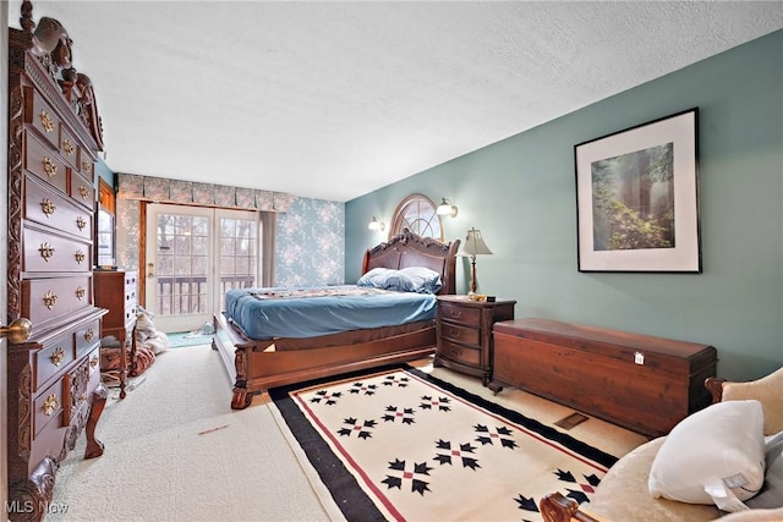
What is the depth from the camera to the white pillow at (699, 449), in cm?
85.8
